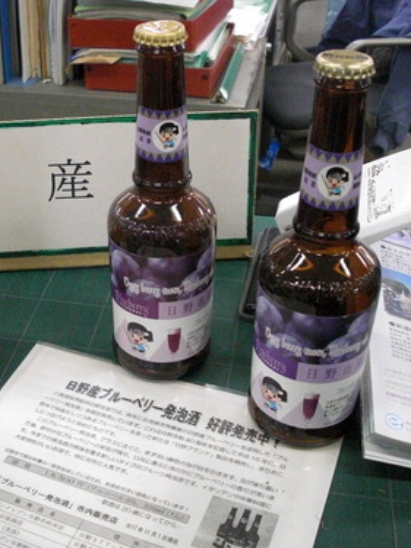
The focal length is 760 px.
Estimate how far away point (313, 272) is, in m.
0.38
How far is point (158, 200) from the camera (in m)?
0.44
